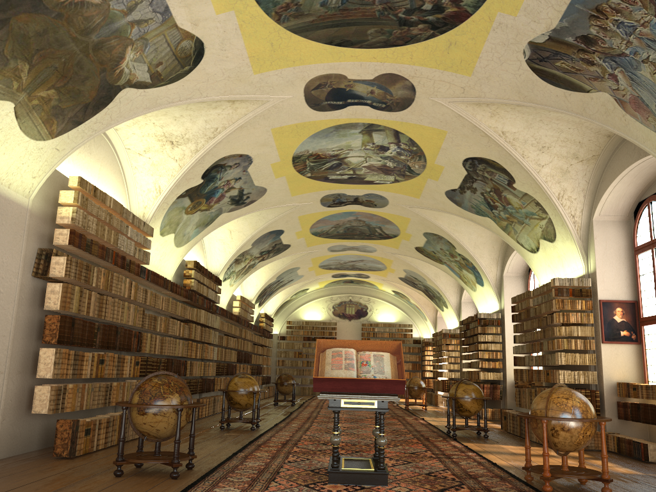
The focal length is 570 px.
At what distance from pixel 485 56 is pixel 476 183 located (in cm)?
578

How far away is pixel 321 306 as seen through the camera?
3913cm

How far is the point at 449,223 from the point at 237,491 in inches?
590

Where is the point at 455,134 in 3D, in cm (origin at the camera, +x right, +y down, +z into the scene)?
(303, -293, 1351)

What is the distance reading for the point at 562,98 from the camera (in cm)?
1037

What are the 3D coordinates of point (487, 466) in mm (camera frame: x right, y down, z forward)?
(2665, 3504, 9507)

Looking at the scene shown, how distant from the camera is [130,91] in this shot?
996 centimetres

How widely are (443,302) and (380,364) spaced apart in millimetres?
23071

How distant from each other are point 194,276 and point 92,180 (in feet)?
20.4

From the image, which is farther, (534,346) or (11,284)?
(534,346)

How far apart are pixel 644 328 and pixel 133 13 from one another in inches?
476

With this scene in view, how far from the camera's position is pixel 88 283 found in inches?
413

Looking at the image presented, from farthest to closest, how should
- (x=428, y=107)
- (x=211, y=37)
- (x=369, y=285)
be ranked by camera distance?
(x=369, y=285)
(x=428, y=107)
(x=211, y=37)

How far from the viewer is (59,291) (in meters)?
9.66

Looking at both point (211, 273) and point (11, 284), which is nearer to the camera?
point (11, 284)

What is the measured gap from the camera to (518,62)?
10.1 metres

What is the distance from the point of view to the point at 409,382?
25208mm

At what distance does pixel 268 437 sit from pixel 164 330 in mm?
4167

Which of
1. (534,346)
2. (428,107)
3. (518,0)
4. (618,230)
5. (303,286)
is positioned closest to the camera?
(518,0)

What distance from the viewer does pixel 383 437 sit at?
775 centimetres

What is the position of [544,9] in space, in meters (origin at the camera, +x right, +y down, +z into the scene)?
(3.29, -3.75, 8.62)

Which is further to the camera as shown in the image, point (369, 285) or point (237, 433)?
point (369, 285)

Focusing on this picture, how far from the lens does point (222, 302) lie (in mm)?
24168
